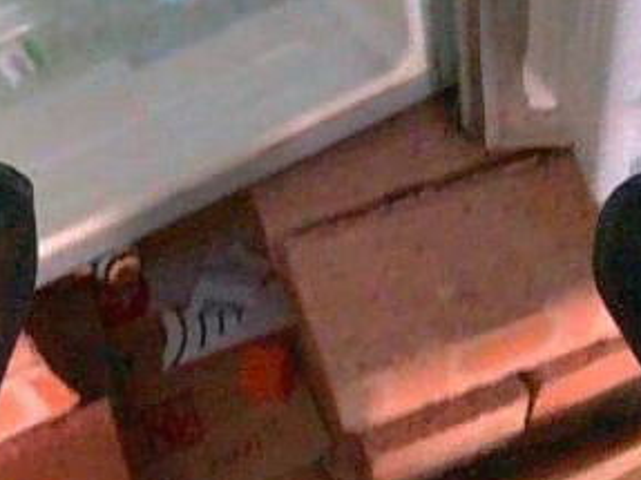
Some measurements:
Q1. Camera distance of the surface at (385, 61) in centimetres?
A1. That's 47.5 cm.

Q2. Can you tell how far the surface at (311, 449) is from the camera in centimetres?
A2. Estimated at 62.0 cm.

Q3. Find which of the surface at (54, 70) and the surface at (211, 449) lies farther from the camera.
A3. The surface at (211, 449) is farther.

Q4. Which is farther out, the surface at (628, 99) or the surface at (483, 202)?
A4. The more distant is the surface at (483, 202).

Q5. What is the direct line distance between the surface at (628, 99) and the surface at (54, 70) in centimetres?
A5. Somewhere around 31.2 cm.

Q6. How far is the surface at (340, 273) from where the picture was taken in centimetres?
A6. The camera is 47.1 cm from the surface at (340, 273).

